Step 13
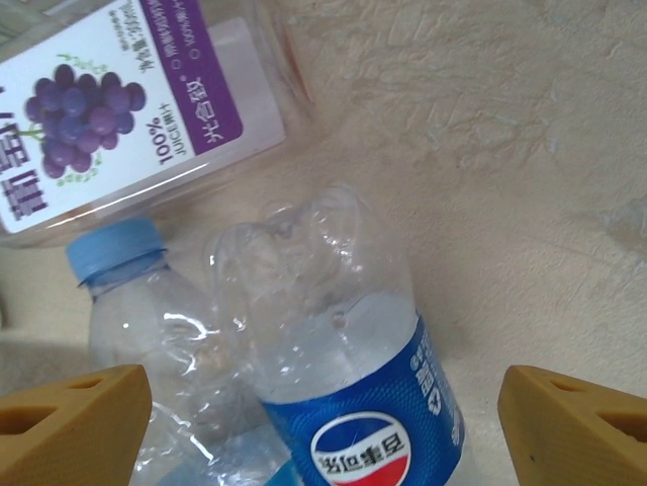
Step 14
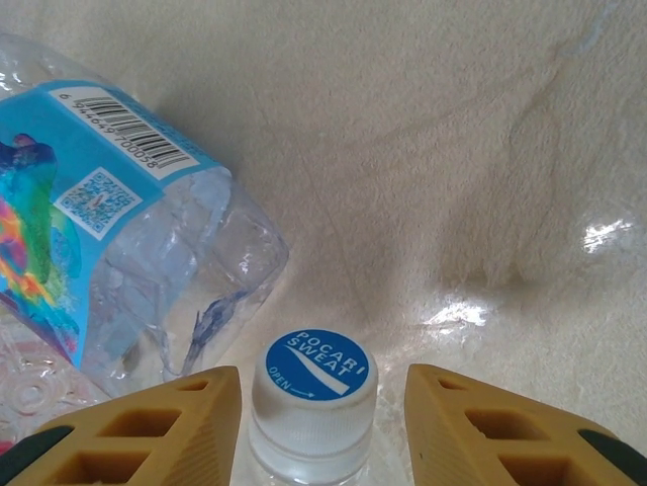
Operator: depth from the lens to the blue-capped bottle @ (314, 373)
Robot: About 8 centimetres.
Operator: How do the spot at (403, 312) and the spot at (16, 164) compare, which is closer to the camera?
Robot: The spot at (16, 164).
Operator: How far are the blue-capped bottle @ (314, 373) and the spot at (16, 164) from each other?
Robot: About 7 centimetres.
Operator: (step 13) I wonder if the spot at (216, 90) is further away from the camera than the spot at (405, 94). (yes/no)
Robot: No.
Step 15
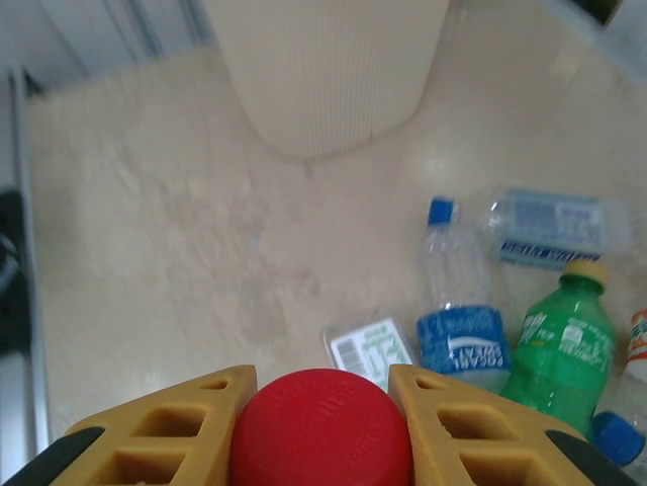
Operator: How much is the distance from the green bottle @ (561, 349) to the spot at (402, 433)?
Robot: About 26 centimetres.
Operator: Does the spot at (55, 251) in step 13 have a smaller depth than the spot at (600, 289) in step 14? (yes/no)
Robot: No.
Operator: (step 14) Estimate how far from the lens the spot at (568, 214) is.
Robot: About 9 centimetres.
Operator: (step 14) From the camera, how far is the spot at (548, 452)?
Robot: About 6 centimetres.
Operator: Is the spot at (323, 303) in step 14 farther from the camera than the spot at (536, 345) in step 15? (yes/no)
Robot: No.
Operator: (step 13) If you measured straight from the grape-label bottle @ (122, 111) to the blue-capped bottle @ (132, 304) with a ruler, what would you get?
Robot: About 6 centimetres.
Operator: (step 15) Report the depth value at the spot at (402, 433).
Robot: About 7 centimetres.
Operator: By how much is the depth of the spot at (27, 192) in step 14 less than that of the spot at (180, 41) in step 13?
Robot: 3 centimetres.
